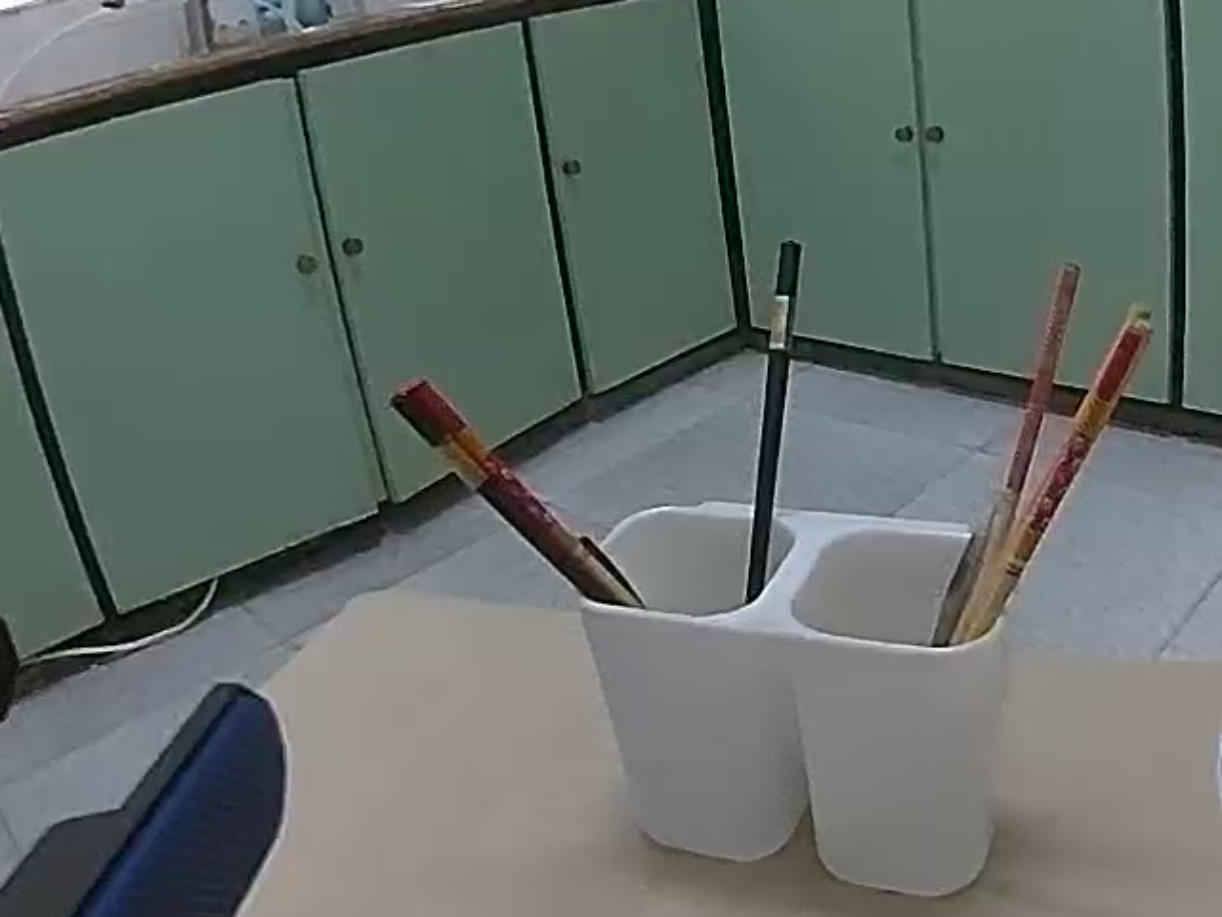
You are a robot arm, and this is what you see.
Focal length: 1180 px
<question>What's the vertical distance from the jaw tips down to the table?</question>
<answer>approx. 9.8 inches</answer>
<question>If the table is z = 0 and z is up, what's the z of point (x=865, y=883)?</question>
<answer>approx. 0.0 inches</answer>
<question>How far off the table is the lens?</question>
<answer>approx. 12.9 inches</answer>
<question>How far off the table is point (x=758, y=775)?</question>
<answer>approx. 1.8 inches</answer>
